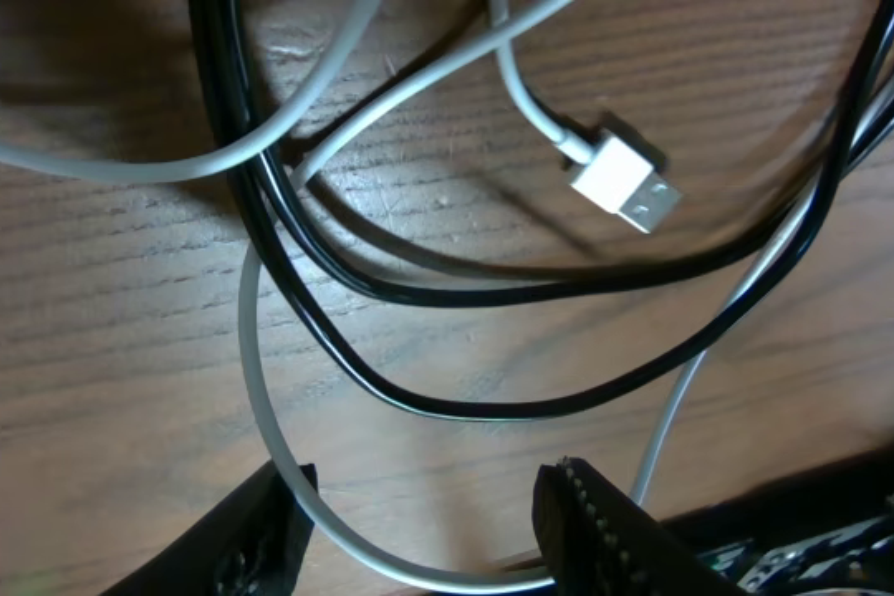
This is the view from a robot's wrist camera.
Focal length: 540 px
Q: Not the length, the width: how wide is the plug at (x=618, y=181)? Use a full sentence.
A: The span of the plug at (x=618, y=181) from edge to edge is 1.4 centimetres.
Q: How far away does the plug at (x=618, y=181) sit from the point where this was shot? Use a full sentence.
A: The estimated depth of the plug at (x=618, y=181) from the camera is 12.0 centimetres.
